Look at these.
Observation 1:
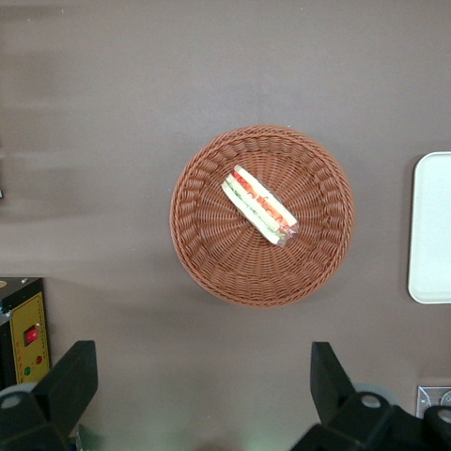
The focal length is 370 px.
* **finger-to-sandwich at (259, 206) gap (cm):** 38.5
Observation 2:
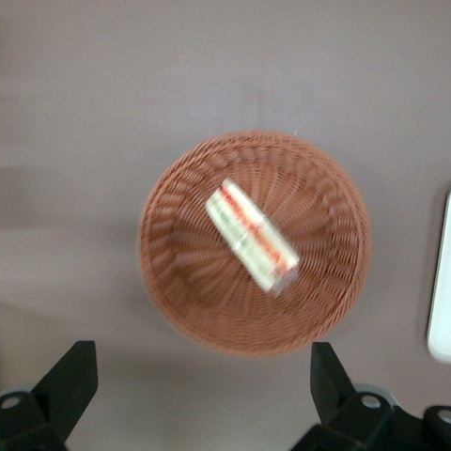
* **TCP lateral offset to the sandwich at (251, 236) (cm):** 3.4 right
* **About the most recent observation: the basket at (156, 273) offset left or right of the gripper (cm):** 8.7 left
